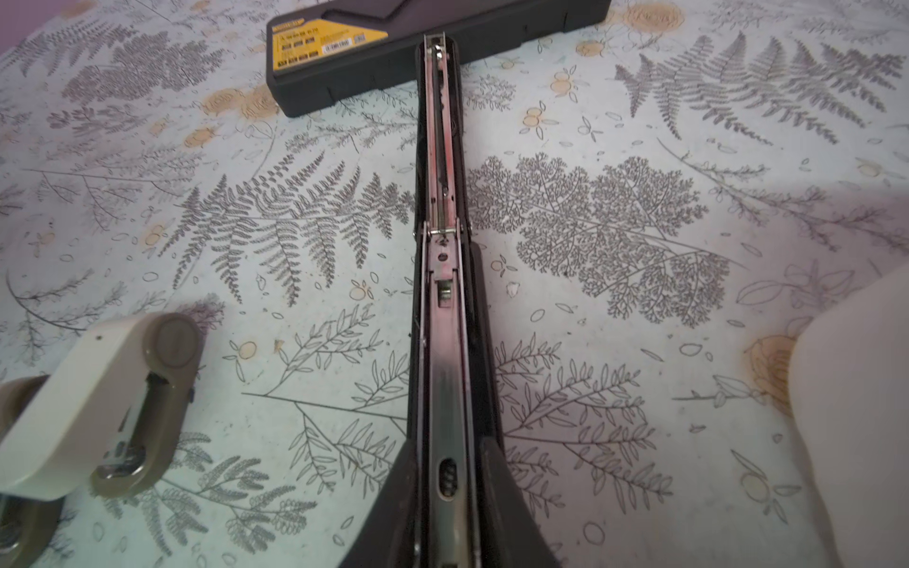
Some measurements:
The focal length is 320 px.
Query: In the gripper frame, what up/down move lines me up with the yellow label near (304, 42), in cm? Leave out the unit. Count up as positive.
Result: 12.4
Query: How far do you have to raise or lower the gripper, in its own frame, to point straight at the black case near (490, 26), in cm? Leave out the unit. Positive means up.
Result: 13.2
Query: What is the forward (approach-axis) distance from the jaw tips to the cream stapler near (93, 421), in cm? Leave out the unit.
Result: 1.6
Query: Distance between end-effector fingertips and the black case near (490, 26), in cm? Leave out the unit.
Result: 24.5
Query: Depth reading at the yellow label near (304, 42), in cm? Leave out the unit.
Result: 22.3
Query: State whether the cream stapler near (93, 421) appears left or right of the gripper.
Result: left
